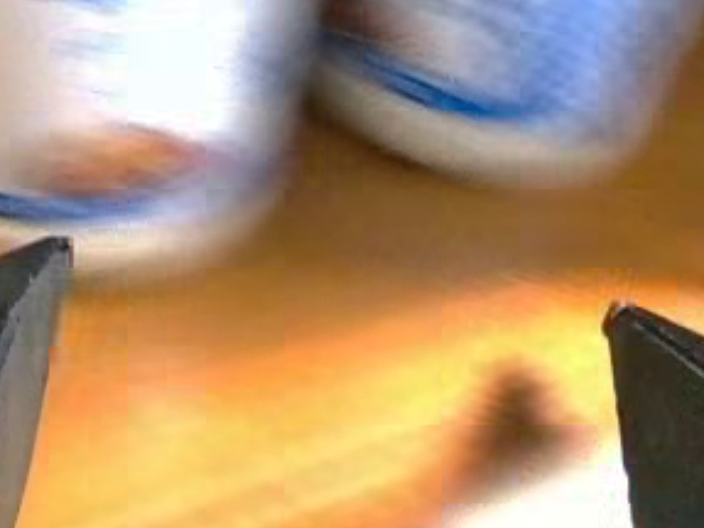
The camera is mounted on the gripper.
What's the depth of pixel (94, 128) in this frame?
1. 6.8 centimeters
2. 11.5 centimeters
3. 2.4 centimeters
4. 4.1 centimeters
2
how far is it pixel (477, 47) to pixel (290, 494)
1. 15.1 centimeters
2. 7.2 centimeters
2
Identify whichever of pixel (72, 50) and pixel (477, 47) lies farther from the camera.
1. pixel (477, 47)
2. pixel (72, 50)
1
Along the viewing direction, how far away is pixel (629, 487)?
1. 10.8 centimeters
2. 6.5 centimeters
1
